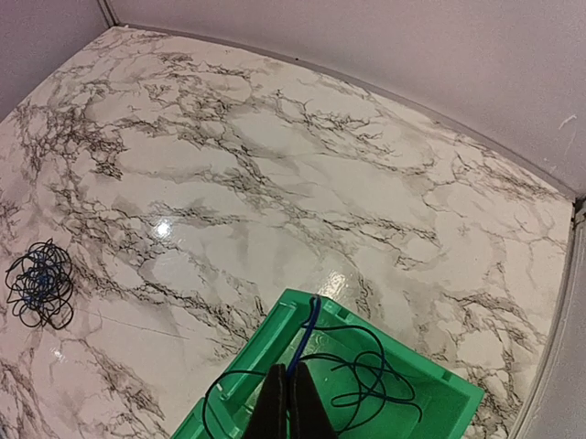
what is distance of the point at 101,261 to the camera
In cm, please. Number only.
33.5
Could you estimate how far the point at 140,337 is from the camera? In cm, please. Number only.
28.7
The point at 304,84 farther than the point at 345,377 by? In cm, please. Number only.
19.9
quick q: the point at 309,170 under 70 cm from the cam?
yep
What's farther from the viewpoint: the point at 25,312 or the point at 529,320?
point at 25,312
